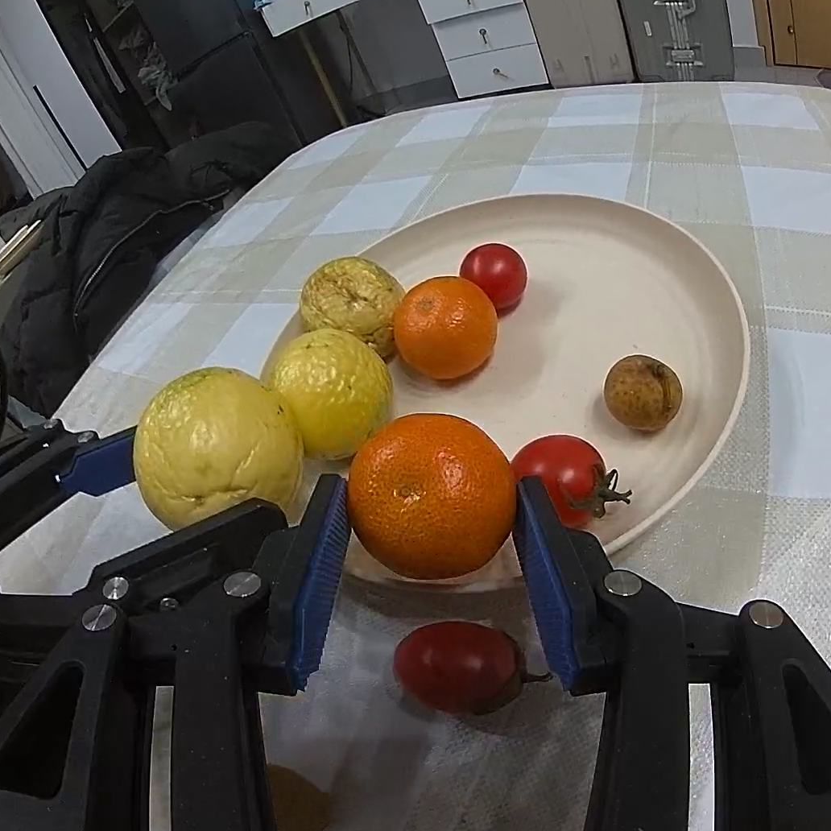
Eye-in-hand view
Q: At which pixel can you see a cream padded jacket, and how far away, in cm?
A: I don't see the cream padded jacket anywhere in the frame.
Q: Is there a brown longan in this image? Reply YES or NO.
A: YES
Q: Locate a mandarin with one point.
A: <444, 327>
